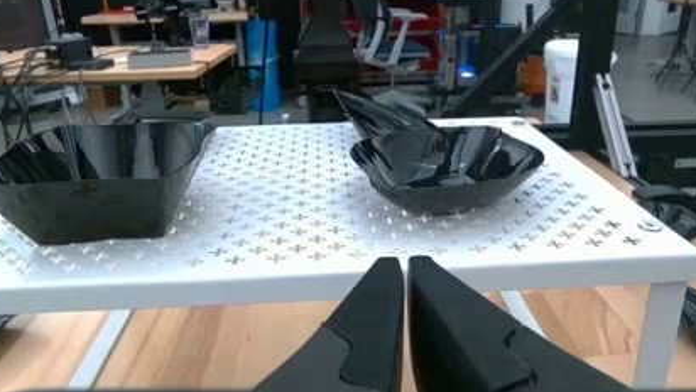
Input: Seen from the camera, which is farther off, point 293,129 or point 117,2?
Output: Point 117,2
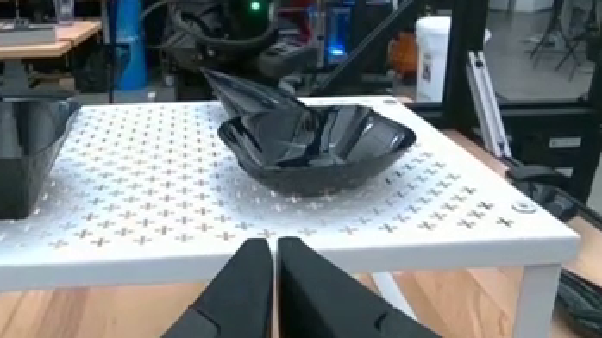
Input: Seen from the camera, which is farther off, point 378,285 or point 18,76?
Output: Point 18,76
